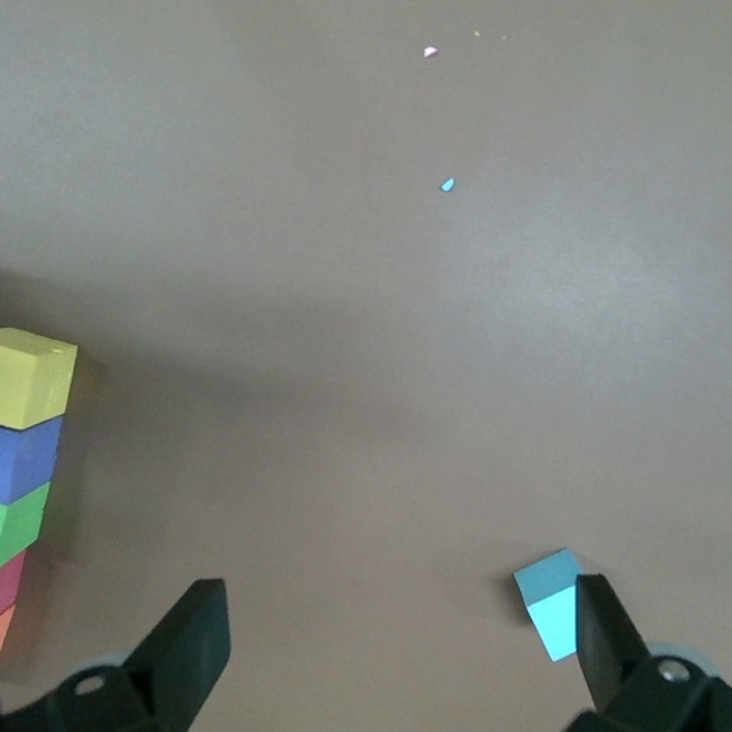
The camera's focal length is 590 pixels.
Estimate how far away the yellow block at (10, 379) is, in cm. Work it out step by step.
Real span ~ 7.9 cm
Edge pixels: (1, 424), (21, 332)
Span in pixels = sqrt((21 - 1)**2 + (424 - 332)**2) = 94 px
Distance from the camera = focal length * real span / span in pixels = 590 * 7.9 / 94 = 49.6 cm
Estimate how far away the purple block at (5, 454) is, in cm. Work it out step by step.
Real span ~ 6.0 cm
Edge pixels: (5, 502), (6, 429)
Span in pixels = sqrt((6 - 5)**2 + (502 - 429)**2) = 73 px
Distance from the camera = focal length * real span / span in pixels = 590 * 6.0 / 73 = 48.5 cm
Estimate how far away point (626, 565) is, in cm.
56.4
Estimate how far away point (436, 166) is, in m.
0.503
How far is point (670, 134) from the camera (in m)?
0.509
